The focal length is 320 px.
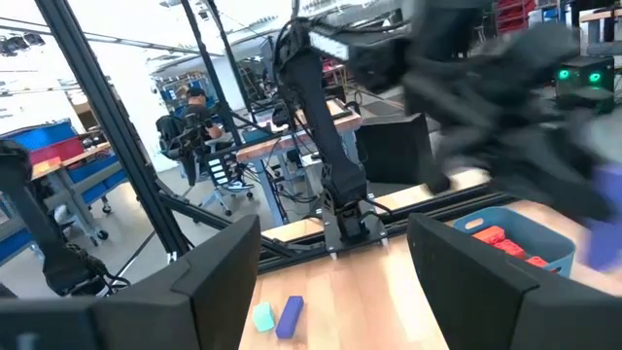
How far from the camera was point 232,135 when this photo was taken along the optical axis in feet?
6.701

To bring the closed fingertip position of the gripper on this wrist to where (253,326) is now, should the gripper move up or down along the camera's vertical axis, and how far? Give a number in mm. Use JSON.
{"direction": "down", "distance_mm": 244}

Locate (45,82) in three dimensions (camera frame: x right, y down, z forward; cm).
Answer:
(-340.7, -115.6, 399.5)

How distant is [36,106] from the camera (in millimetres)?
3934

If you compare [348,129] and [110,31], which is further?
[110,31]

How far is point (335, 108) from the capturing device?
2153mm

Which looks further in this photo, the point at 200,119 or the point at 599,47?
the point at 599,47

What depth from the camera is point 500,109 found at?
0.841ft

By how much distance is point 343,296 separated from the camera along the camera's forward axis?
0.536 metres

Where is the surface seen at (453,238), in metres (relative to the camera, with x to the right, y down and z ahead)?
(0.038, 0.018, 0.083)

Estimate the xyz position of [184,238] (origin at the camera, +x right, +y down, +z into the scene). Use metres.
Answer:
(-0.264, 0.141, 0.659)

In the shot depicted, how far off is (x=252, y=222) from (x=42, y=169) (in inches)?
159.94

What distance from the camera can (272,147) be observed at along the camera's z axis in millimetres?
1902

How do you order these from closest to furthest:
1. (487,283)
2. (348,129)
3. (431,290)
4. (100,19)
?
(487,283)
(431,290)
(348,129)
(100,19)

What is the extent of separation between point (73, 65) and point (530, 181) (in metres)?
0.670

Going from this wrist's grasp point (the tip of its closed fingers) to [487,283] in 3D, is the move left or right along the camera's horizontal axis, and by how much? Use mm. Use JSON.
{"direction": "right", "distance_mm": 28}

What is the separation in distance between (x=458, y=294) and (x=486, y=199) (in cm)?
64.8

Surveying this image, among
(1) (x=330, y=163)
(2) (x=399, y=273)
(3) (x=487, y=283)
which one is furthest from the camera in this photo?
(1) (x=330, y=163)

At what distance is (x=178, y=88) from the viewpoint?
4.726 m

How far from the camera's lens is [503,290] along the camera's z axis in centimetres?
6.3

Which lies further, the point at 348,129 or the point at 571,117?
the point at 348,129

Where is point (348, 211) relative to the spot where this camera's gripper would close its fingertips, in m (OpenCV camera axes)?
(0.070, 0.063, 0.542)

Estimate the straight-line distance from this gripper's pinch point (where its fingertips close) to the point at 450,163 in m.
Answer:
0.175

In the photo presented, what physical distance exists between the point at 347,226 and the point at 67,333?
2.070 feet

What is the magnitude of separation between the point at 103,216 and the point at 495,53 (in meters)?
4.969

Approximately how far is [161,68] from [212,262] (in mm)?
5236

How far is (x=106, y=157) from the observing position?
3776 millimetres
